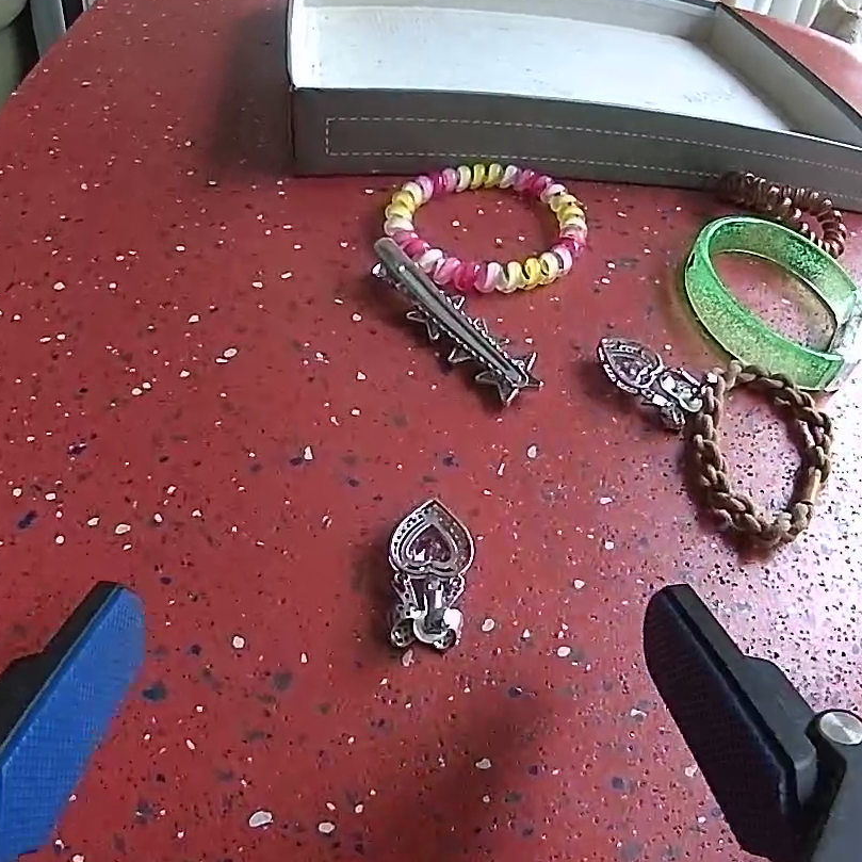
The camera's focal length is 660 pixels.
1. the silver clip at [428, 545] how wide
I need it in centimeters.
1.6 cm
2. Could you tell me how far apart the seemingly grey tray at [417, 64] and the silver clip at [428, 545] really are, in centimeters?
25.4 cm
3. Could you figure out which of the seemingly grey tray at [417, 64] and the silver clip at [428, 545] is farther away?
the seemingly grey tray
